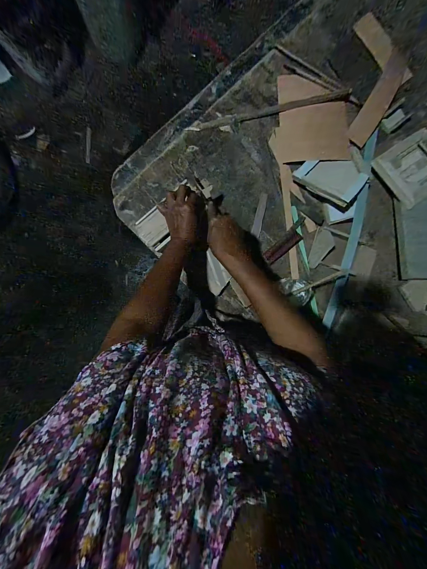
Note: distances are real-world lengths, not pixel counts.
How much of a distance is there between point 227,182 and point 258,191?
3.25 inches

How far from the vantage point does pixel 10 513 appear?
0.423ft

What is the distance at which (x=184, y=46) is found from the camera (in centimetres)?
50.2

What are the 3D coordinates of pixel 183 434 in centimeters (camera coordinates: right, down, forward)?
(-2.4, 11.8, 16.8)

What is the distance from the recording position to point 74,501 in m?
0.134

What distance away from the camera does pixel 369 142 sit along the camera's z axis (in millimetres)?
549

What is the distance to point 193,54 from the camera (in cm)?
51.5

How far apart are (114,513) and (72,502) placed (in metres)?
0.029

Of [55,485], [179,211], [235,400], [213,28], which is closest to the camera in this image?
[55,485]

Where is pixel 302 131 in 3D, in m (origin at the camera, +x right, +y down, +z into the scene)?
(0.230, -0.394, 0.550)

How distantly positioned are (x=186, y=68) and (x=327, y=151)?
16.09 inches

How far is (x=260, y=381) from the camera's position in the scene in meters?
0.216

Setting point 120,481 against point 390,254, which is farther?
point 390,254

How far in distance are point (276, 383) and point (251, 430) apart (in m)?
0.052

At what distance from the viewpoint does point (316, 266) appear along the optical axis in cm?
53.4

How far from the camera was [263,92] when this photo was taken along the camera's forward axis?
0.544 metres

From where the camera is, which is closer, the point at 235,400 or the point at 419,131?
the point at 235,400

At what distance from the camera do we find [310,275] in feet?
1.779

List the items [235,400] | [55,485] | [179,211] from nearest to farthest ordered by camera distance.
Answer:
1. [55,485]
2. [235,400]
3. [179,211]

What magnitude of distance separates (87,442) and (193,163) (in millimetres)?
568

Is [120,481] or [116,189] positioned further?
[116,189]

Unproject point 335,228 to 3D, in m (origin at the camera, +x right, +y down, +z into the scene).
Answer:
(0.296, -0.137, 0.519)

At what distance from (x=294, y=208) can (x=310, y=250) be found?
0.116m
